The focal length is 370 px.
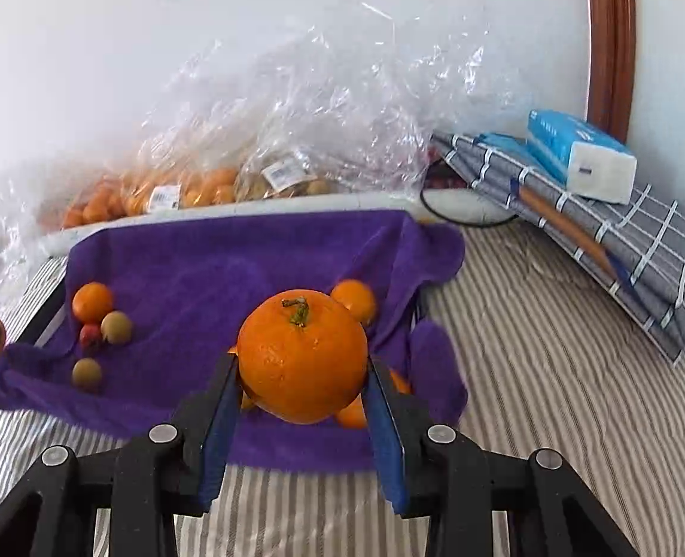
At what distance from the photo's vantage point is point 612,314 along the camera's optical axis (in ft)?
0.804

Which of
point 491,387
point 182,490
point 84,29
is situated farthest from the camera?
point 84,29

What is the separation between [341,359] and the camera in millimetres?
105

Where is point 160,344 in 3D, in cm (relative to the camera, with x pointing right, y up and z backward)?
(-14.0, -5.2, -25.8)

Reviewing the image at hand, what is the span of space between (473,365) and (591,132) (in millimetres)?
296

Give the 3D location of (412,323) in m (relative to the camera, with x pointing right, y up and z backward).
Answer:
(0.047, -0.030, -0.245)

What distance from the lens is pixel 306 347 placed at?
103 mm

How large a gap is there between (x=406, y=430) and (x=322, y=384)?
29 millimetres

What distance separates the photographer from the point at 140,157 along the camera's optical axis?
1.436 ft

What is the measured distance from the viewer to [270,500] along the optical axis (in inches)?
6.78

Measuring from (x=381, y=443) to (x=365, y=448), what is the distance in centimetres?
8.7

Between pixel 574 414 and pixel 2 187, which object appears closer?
pixel 574 414

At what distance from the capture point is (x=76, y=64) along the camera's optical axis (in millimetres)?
355

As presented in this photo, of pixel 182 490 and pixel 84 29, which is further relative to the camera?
pixel 84 29

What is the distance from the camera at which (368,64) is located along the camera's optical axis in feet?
1.031

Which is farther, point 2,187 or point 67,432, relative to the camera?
point 2,187

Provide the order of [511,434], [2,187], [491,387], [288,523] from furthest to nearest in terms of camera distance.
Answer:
[2,187], [491,387], [511,434], [288,523]

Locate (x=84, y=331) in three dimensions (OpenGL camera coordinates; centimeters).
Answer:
(-20.9, -4.5, -24.5)

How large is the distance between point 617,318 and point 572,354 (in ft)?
0.221

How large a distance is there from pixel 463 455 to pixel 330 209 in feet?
0.946

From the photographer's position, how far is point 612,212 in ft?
0.975

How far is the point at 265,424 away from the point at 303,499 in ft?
0.162

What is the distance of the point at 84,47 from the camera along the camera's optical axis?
0.342 meters
